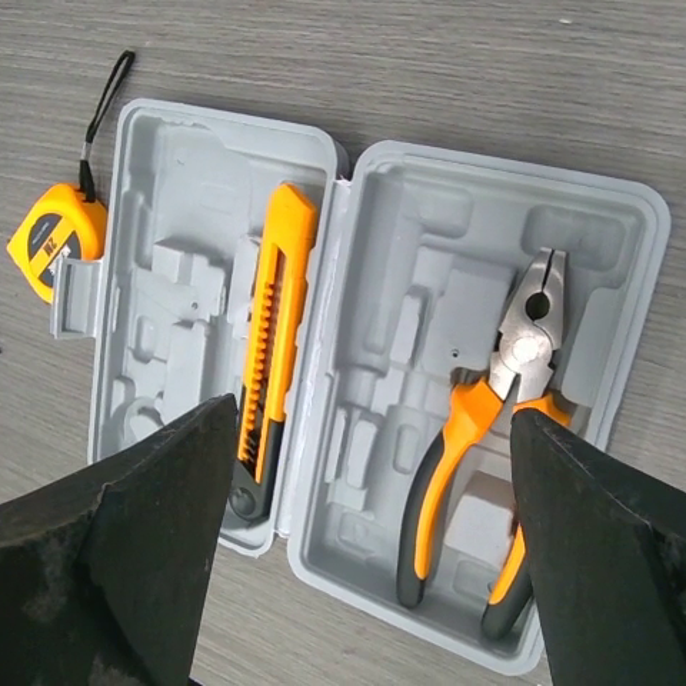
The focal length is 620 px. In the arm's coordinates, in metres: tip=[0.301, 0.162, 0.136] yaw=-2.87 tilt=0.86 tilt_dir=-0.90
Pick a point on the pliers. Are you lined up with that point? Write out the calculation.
Pliers: pixel (533, 320)
Going straight down, the gripper lands at: (484, 361)
Error right in the picture: about 0.019 m
Error up in the picture: about 0.017 m
Picture right, in the arm's axes = (cos(yaw), sin(yaw)) = (cos(-2.87), sin(-2.87)) = (-0.963, -0.268)
Picture up, in the arm's axes = (-sin(yaw), cos(yaw)) = (0.268, -0.963)
Move = error right * picture right + error up * picture up = 0.019 * (-0.963, -0.268) + 0.017 * (0.268, -0.963) = (-0.014, -0.021) m
Goal = tip + move = (0.301, 0.162) + (-0.014, -0.021) = (0.287, 0.141) m
Distance to move = sqrt((-0.014)^2 + (-0.021)^2) = 0.025 m
Lined up (within 0.02 m)? 0.025 >= 0.02, so no
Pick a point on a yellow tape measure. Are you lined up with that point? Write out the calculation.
Yellow tape measure: pixel (62, 229)
Going straight down, the gripper lands at: (484, 361)
Error right in the picture: about -0.228 m
Error up in the picture: about 0.057 m
Picture right, in the arm's axes = (cos(yaw), sin(yaw)) = (cos(-2.87), sin(-2.87)) = (-0.963, -0.268)
Picture up, in the arm's axes = (-sin(yaw), cos(yaw)) = (0.268, -0.963)
Move = error right * picture right + error up * picture up = -0.228 * (-0.963, -0.268) + 0.057 * (0.268, -0.963) = (0.235, 0.006) m
Goal = tip + move = (0.301, 0.162) + (0.235, 0.006) = (0.536, 0.168) m
Distance to move = sqrt(0.235^2 + 0.006^2) = 0.235 m
Lined up (within 0.02 m)? 0.235 >= 0.02, so no
